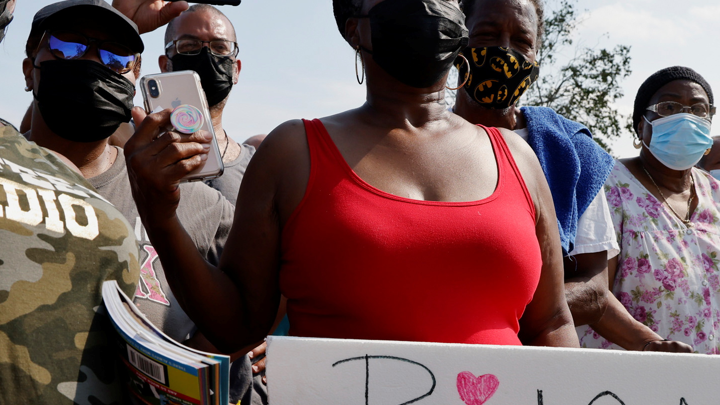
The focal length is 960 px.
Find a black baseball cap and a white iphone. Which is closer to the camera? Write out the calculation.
Black baseball cap: at (86, 14), depth ≈ 142.8 cm
White iphone: at (183, 113), depth ≈ 119.6 cm
Compare the depths: 119.6 < 142.8
Closer: white iphone
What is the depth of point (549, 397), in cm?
123.2
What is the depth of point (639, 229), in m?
1.941
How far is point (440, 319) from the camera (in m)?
1.228
